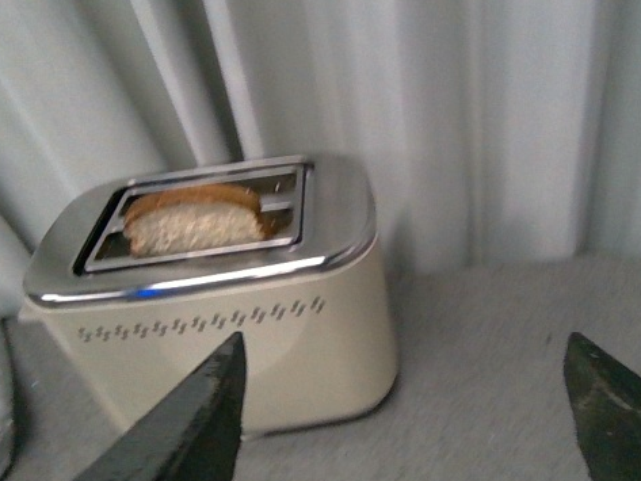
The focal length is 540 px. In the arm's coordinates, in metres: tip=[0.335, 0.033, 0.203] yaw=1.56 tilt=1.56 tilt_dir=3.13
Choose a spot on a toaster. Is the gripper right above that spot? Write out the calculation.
Toaster: pixel (132, 320)
Spot straight below the gripper: below the picture
Error right in the picture ≈ -0.177 m
Error up in the picture ≈ 0.199 m
Picture right, in the arm's axes = (cos(yaw), sin(yaw)) = (cos(1.56), sin(1.56)) = (0.011, 1.000)
Picture up, in the arm's axes = (-sin(yaw), cos(yaw)) = (-1.000, 0.011)
Move = error right × picture right + error up × picture up = -0.177 × (0.011, 1.000) + 0.199 × (-1.000, 0.011) = (-0.201, -0.175) m
Goal = tip + move = (0.335, 0.033) + (-0.201, -0.175) = (0.134, -0.142) m
Length of the move = √((-0.201)² + (-0.175)²) = 0.267 m
Lined up (within 0.02 m)? 0.267 ≥ 0.02, so no
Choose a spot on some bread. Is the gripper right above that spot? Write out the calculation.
Bread: pixel (195, 218)
Spot straight below the gripper: below the picture
Error right in the picture ≈ -0.127 m
Error up in the picture ≈ 0.234 m
Picture right, in the arm's axes = (cos(yaw), sin(yaw)) = (cos(1.56), sin(1.56)) = (0.011, 1.000)
Picture up, in the arm's axes = (-sin(yaw), cos(yaw)) = (-1.000, 0.011)
Move = error right × picture right + error up × picture up = -0.127 × (0.011, 1.000) + 0.234 × (-1.000, 0.011) = (-0.235, -0.124) m
Goal = tip + move = (0.335, 0.033) + (-0.235, -0.124) = (0.100, -0.091) m
Length of the move = √((-0.235)² + (-0.124)²) = 0.266 m
Lined up (within 0.02 m)? 0.266 ≥ 0.02, so no
